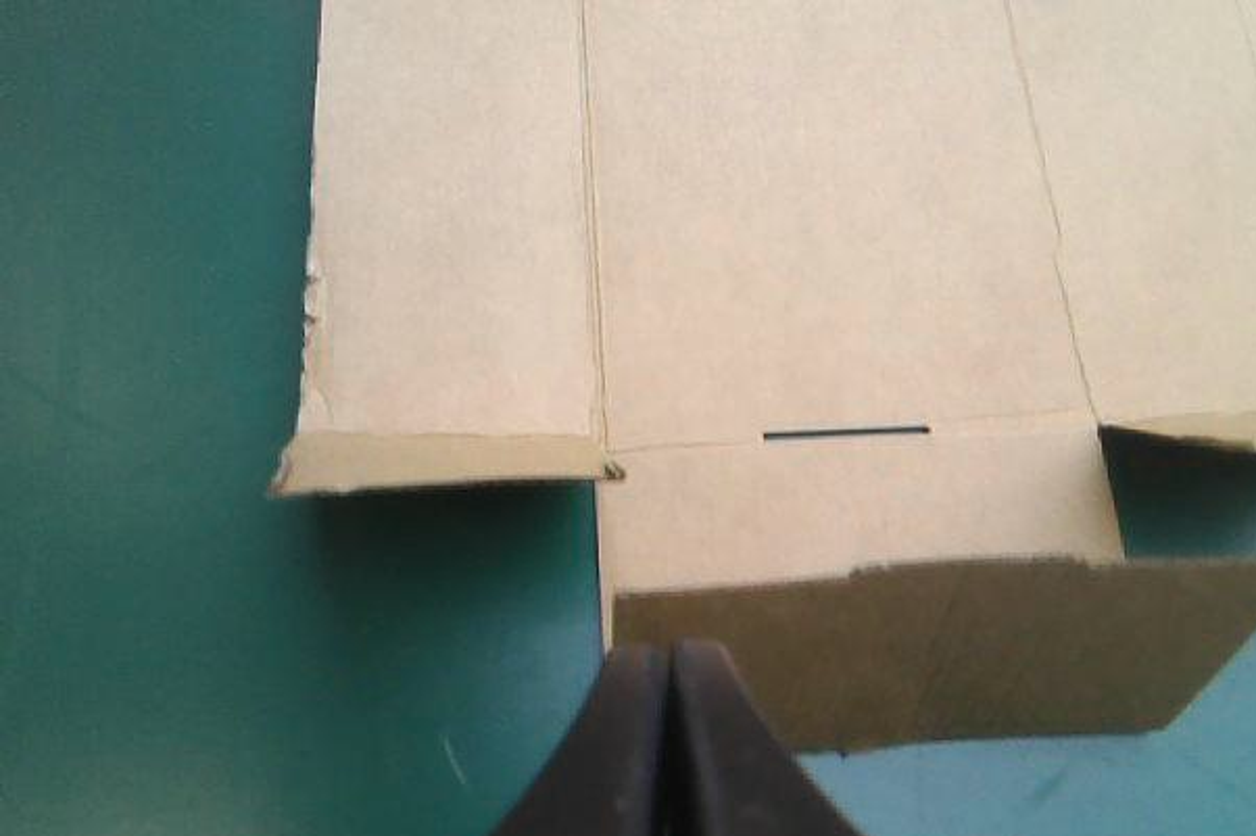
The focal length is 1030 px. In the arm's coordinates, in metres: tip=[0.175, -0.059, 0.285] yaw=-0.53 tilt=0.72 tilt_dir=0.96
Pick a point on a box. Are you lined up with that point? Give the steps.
Box: at (814, 209)
Going straight down, the gripper lands at: (628, 791)
Error right in the picture ≈ 0.074 m
Error up in the picture ≈ 0.208 m
Picture right, in the arm's axes = (cos(yaw), sin(yaw)) = (cos(-0.53), sin(-0.53)) = (0.863, -0.506)
Picture up, in the arm's axes = (-sin(yaw), cos(yaw)) = (0.506, 0.863)
Move = error right × picture right + error up × picture up = 0.074 × (0.863, -0.506) + 0.208 × (0.506, 0.863) = (0.169, 0.142) m
Goal = tip + move = (0.175, -0.059) + (0.169, 0.142) = (0.344, 0.083) m
Distance to move = √(0.169² + 0.142²) = 0.221 m
Lined up (within 0.02 m)? 0.221 ≥ 0.02, so no
